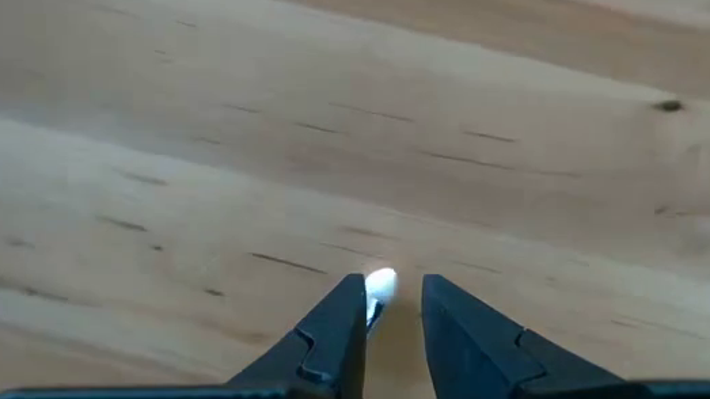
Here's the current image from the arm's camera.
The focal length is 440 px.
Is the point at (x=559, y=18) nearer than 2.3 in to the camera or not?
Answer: no
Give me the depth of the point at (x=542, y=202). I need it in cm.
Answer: about 11.1 cm
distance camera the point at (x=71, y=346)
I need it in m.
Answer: about 0.121 m
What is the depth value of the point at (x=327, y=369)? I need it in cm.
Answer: about 6.0 cm
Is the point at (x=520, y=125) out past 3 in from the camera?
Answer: yes
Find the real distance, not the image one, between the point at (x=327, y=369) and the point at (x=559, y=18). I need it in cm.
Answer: about 9.7 cm
